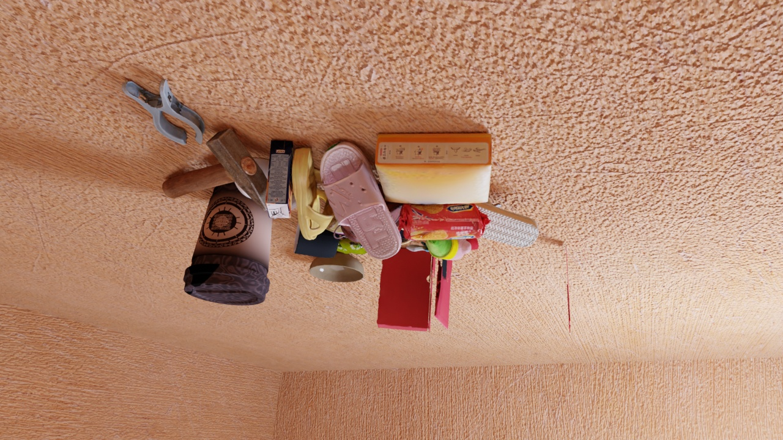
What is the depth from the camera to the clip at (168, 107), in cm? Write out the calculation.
Opposite edges: (127, 81), (185, 144)
Physical size parallel to the image plane ≈ 14.1 cm
Size in pixels = √((185 − 127)² + (144 − 81)²) = 86 px
Focal length ≈ 560 px
Depth = focal length × physical size ÷ size in pixels = 560 × 14.1 ÷ 86 = 91.8 cm
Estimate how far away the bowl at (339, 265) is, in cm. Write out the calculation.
Opposite edges: (309, 269), (363, 269)
Physical size parallel to the image plane ≈ 15.0 cm
Size in pixels = 363 − 309 = 54 px
Depth = focal length × physical size ÷ size in pixels = 560 × 15.0 ÷ 54 = 155.6 cm
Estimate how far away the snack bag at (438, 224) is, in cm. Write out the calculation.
Opposite edges: (398, 221), (489, 222)
Physical size parallel to the image plane ≈ 17.6 cm
Size in pixels = √((489 − 398)² + (222 − 221)²) = 91 px
Depth = focal length × physical size ÷ size in pixels = 560 × 17.6 ÷ 91 = 108.3 cm
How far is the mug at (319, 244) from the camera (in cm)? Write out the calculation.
Opposite edges: (295, 240), (338, 245)
Physical size parallel to the image plane ≈ 10.2 cm
Size in pixels = √((338 − 295)² + (245 − 240)²) = 43 px
Depth = focal length × physical size ÷ size in pixels = 560 × 10.2 ÷ 43 = 132.8 cm
